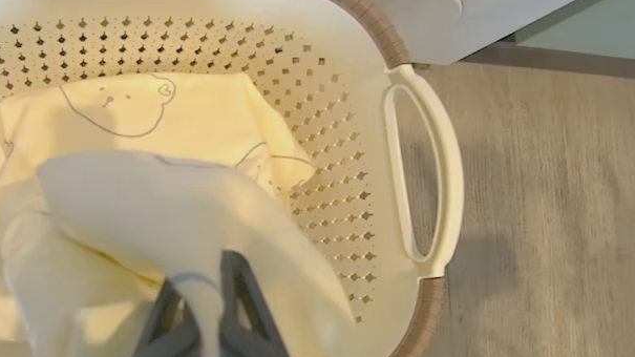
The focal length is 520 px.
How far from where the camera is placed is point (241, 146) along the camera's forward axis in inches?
14.38

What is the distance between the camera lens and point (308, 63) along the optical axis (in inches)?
12.89

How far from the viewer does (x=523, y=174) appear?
0.52m

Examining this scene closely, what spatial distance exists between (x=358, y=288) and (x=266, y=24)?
16.6 cm

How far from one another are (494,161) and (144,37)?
34.3 centimetres

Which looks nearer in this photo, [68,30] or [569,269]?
[68,30]

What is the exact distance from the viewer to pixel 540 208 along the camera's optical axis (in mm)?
525

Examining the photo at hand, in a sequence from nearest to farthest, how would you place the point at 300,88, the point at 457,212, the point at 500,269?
the point at 457,212 → the point at 300,88 → the point at 500,269

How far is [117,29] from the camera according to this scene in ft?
0.97

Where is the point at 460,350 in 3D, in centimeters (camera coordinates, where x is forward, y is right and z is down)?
(46.6, 11.9, 14.7)

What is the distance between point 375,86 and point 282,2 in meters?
0.07

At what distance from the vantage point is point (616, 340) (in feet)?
1.77

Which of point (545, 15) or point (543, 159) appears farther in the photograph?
point (543, 159)

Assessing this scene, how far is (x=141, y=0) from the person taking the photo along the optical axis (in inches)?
10.85

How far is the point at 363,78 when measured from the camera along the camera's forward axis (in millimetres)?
311

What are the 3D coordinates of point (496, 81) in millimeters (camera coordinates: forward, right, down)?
(530, 166, -91)

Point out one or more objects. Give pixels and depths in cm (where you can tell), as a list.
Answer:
- clothes (152, 212)
- basket (89, 37): 29.4 cm

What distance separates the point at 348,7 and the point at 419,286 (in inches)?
6.12
